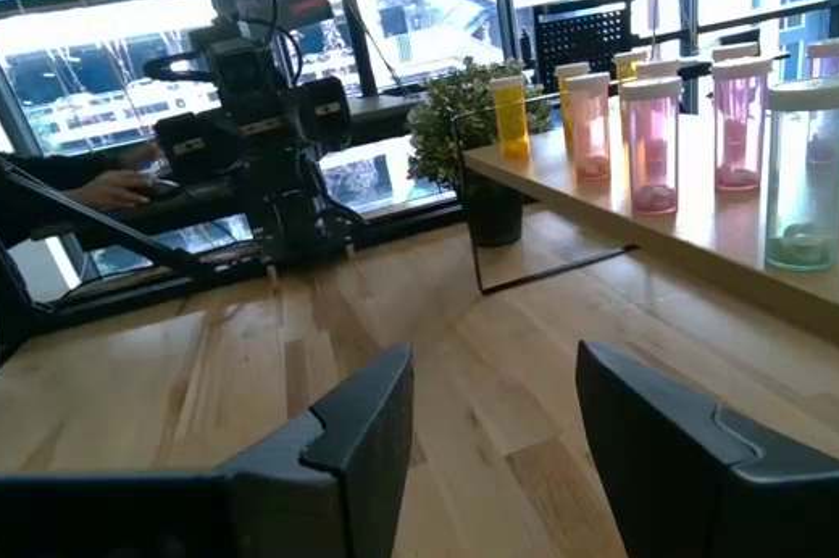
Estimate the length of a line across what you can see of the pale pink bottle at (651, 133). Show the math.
Physical size ~ 6.4 cm
Edge pixels: (651, 79), (651, 213)
Apparent size = 213 - 79 = 134 px
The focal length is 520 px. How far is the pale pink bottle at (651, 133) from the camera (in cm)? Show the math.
Depth = focal length * physical size / apparent size = 520 * 6.4 / 134 = 24.8 cm
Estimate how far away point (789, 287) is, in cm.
17.6
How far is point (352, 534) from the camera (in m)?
0.063
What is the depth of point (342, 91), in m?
0.574
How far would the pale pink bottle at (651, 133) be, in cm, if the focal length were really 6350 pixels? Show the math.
Depth = focal length * physical size / apparent size = 6350 * 6.4 / 134 = 303.3 cm
